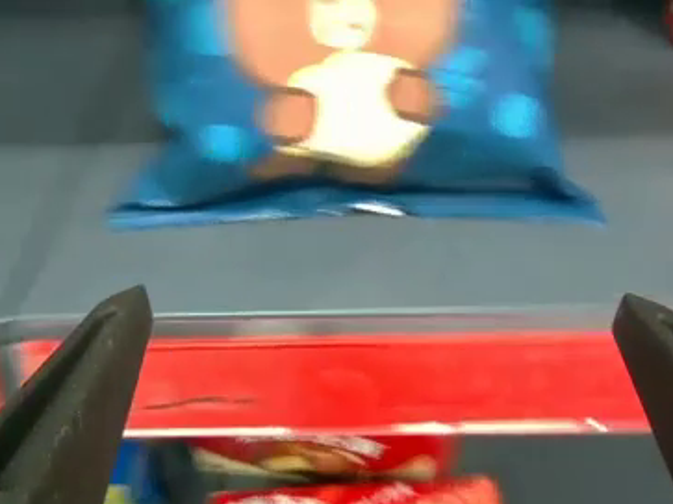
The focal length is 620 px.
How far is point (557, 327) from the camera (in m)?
0.23
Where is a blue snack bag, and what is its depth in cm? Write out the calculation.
Position in the image: (349, 104)
Endpoints: (156, 111), (546, 104)
Size in pixels = √((546 − 156)² + (111 − 104)²) = 390 px
True size ≈ 15.7 cm
Distance = focal length × true size ÷ size in pixels = 620 × 15.7 ÷ 390 = 25.0 cm
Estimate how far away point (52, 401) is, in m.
0.09
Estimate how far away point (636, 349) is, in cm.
11.5
